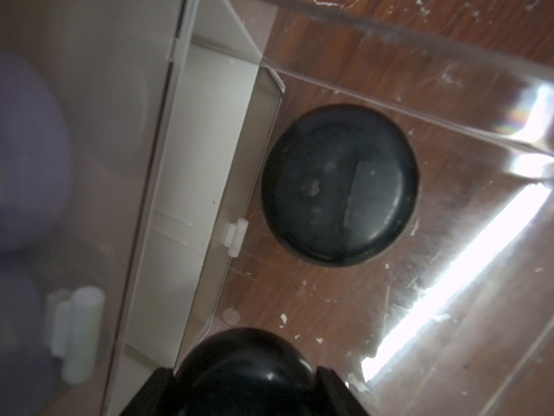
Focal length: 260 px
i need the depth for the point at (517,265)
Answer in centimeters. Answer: 14.4 cm
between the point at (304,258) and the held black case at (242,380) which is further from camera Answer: The point at (304,258)
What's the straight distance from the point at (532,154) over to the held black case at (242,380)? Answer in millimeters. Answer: 156 mm
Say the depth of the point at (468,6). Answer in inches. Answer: 5.3 in
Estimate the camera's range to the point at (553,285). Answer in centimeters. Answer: 14.2 cm
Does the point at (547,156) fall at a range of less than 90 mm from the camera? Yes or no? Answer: No
